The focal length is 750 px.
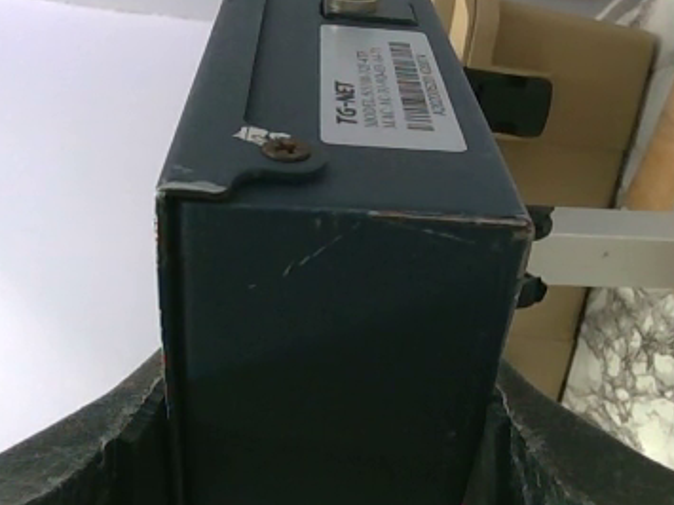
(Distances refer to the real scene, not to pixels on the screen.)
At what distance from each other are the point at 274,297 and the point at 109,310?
92.1 centimetres

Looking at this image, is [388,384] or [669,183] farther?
[669,183]

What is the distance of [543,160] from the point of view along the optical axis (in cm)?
67.0

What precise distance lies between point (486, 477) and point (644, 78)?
0.633 m

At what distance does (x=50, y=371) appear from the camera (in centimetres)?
95.5

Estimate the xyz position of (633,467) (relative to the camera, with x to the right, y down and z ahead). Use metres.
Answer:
(0.031, 0.023, 0.077)

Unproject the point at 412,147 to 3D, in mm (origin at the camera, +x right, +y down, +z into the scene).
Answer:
(10, -14, 99)

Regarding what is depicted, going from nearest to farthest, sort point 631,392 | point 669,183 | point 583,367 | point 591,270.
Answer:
1. point 591,270
2. point 669,183
3. point 631,392
4. point 583,367

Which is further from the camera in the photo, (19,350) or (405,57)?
(19,350)

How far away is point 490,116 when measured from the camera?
628mm

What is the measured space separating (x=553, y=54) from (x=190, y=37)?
52.4 centimetres

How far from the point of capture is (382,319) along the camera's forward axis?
0.303 ft

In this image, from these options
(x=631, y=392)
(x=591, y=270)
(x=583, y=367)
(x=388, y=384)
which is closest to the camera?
(x=388, y=384)

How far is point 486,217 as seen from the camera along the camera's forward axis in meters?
0.086

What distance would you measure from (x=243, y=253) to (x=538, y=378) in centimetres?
71.2

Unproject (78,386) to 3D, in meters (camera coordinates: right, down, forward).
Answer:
(-0.327, 0.170, 0.958)

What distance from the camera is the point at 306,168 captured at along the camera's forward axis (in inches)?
3.51

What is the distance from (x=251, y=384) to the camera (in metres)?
0.097

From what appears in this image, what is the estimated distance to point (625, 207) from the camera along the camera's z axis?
661mm

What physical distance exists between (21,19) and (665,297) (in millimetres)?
836

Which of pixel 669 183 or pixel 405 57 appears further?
pixel 669 183

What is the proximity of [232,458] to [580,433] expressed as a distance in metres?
0.047

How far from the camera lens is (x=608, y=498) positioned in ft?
0.213
